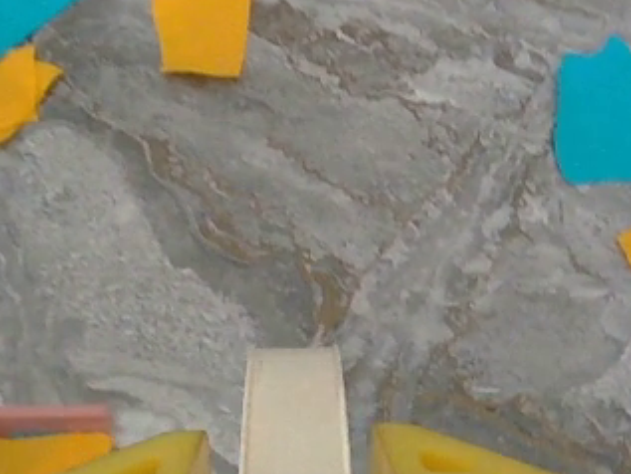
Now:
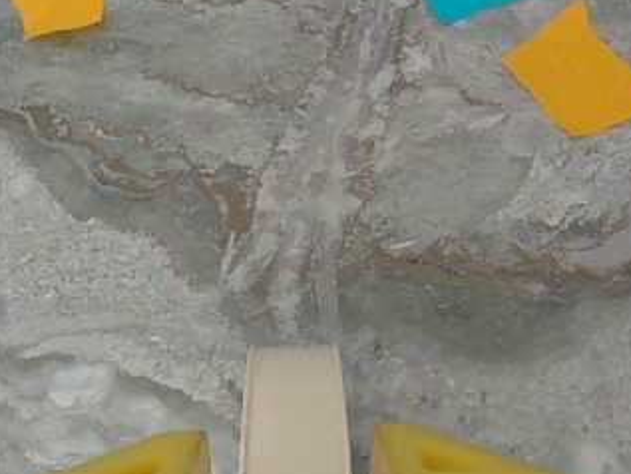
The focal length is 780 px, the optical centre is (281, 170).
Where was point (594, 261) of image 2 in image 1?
out of view
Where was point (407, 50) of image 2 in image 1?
[527, 198]
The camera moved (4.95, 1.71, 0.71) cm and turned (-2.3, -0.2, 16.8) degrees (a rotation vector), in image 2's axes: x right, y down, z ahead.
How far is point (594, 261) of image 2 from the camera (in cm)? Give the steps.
In image 1: out of view, so can't triangulate
Estimated depth ≈ 25.8 cm
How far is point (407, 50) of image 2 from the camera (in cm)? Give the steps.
In image 1: (527, 198)
Lens distortion: small
Without the rotation = (527, 198) rotated by (2.3, 0.2, -16.8) degrees = (523, 94)
Disparity in x = 523 − 407 = 116 px
Pixels from centre = 523 − 281 = 242 px
Depth = (focal length × move right − pixels from centre × move ahead) / disparity = (780 × 4.95 − 242 × 0.71) / 116 = (3861 − 171.82) / 116 = 3689.18 / 116 = 31.8 cm
